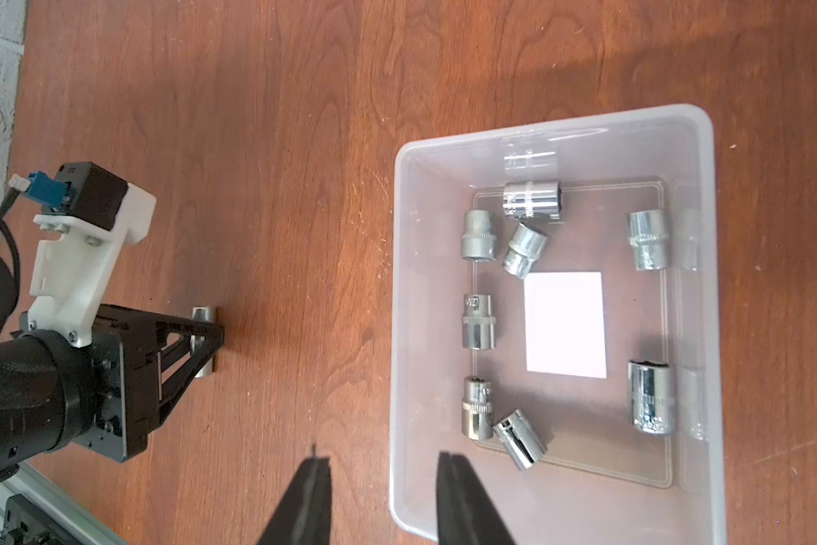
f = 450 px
<question>what's the forward distance to the translucent storage box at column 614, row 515 from the fingertips along the gripper's axis</question>
<answer>About 6.1 centimeters.</answer>
<question>If you want to line up with the translucent storage box, is it a left or a right move?</question>
<answer>Right.</answer>
<question>wrist view, fingers at the translucent storage box, up or down?</question>
<answer>Down.</answer>
